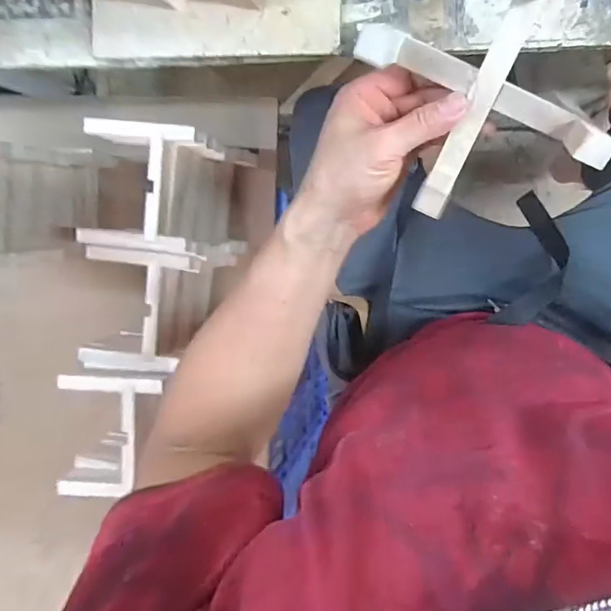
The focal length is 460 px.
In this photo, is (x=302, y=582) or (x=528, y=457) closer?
(x=302, y=582)

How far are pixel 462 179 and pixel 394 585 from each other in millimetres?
998

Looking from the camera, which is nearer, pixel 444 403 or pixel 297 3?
pixel 444 403

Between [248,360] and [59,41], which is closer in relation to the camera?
[248,360]

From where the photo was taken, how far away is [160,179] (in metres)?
0.615

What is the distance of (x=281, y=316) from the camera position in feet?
1.184

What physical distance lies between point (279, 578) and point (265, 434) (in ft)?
0.569

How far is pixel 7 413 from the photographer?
975 mm

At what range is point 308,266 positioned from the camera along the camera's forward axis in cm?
34.4

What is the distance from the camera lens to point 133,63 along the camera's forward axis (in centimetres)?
56.0

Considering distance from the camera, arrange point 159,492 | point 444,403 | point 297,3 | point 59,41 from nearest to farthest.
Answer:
point 444,403 < point 159,492 < point 297,3 < point 59,41

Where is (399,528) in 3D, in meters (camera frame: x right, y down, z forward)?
(0.044, 0.094, 0.214)

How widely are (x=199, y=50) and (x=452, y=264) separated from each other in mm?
386

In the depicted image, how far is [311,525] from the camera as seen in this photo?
0.789 ft

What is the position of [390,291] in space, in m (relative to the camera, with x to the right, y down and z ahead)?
(0.101, -0.019, 0.516)

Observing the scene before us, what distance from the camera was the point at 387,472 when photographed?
9.81 inches

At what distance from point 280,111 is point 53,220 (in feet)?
1.246

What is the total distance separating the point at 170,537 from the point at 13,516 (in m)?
0.901

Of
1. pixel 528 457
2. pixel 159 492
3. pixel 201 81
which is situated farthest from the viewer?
pixel 201 81

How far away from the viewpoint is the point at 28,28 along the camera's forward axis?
0.593 meters

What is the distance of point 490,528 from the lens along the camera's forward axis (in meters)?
0.199

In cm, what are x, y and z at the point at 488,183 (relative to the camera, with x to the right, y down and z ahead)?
(45.4, -30.0, 103.7)

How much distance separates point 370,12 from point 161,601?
0.522m
